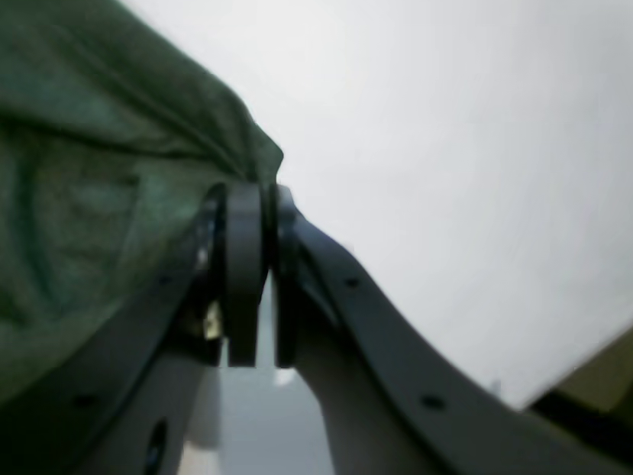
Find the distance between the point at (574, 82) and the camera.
It's roughly 20.6 centimeters from the lens.
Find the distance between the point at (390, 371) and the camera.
It's roughly 6.1 centimeters from the lens.
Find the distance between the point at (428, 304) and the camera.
It's roughly 18.9 centimeters from the lens.
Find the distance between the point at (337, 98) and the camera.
It's roughly 17.0 centimeters from the lens.
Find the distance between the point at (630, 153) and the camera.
It's roughly 21.9 centimeters from the lens.
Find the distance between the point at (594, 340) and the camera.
It's roughly 21.9 centimeters from the lens.
